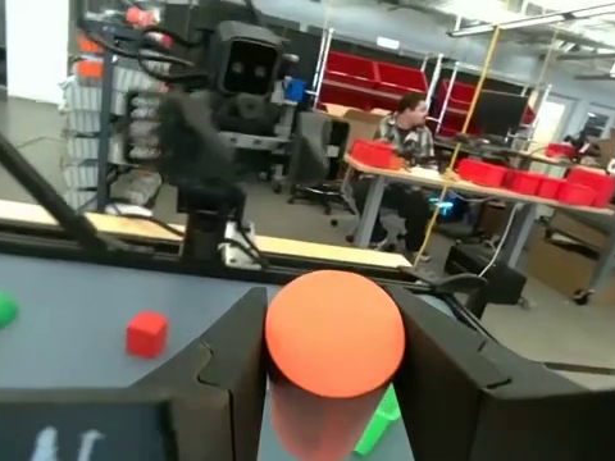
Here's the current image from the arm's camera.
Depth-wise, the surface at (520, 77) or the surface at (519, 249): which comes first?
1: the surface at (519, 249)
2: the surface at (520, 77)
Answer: 1
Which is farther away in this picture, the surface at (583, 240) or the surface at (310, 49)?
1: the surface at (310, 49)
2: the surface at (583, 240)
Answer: 1
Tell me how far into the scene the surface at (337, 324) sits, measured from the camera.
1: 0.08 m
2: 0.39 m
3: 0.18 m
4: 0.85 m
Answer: 1
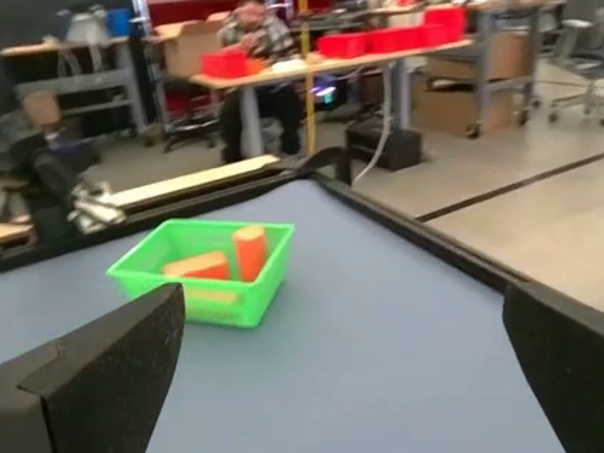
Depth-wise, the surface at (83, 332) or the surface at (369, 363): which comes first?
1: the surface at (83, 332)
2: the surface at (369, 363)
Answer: 1
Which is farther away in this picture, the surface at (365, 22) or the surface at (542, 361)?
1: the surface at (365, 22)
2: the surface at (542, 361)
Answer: 1
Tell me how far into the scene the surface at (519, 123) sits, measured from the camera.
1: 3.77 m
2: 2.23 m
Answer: 1
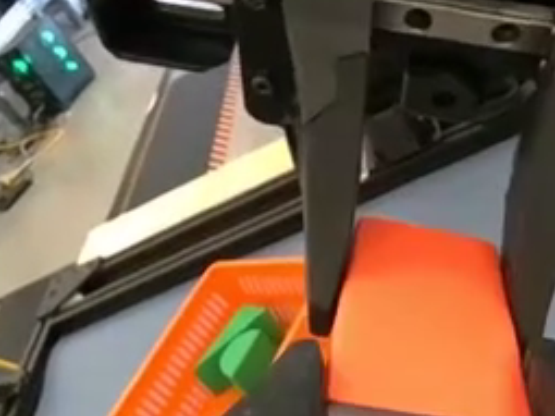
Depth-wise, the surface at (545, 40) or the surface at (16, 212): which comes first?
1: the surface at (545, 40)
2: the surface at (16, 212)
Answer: 1
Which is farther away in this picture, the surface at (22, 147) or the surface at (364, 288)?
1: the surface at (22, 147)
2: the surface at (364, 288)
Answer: 1
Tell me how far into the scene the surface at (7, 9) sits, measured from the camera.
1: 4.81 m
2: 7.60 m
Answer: 1
